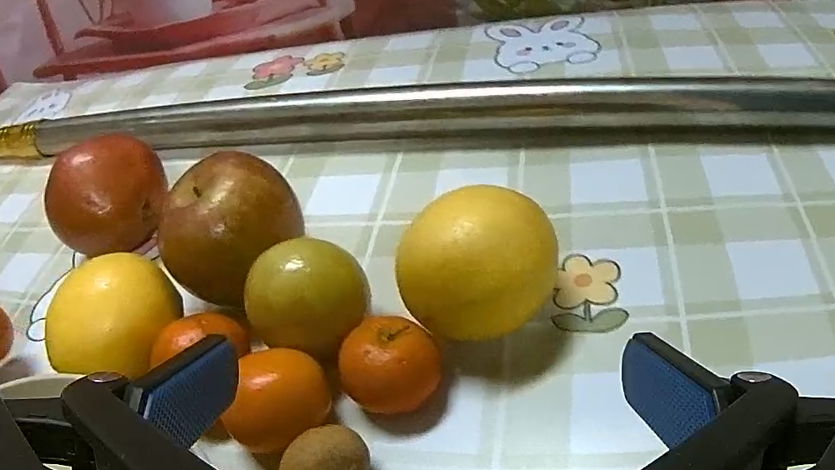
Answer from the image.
Query: The orange at (387, 357): how wide? Answer in centimeters. A rough figure will do.
Result: 4 cm.
Query: How far apart, point to point, are the kiwi at (327, 462) and the orange at (387, 357)? Answer in centimeters. A rough figure will do.
Result: 4 cm.
